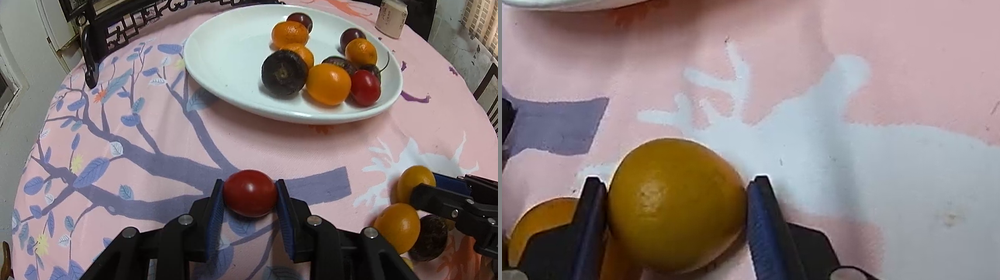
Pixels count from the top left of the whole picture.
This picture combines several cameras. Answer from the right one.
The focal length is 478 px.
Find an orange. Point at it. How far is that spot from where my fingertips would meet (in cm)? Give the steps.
Where the fingertips would meet: pixel (684, 201), depth ~ 12.9 cm
Orange: pixel (677, 214), depth ~ 10.8 cm
Ahead = object depth - fingertip depth = 10.8 - 12.9 = -2.1 cm
Right of the fingertips ~ -0.2 cm
Down from the fingertips ~ -0.3 cm
Straight-line distance = sqrt(ahead**2 + right**2 + down**2) = sqrt((-2.1)**2 + (-0.2)**2 + (-0.3)**2) = 2.1 cm
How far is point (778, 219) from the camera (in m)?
0.097
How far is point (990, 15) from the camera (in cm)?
11.9
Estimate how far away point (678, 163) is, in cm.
11.3
